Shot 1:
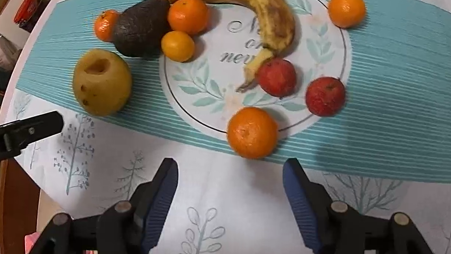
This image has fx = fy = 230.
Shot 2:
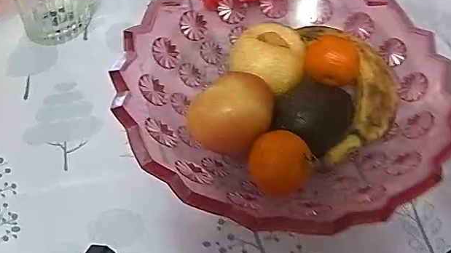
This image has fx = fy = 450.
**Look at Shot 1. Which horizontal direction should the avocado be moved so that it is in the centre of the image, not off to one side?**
Right.

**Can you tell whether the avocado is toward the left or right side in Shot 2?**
Right.

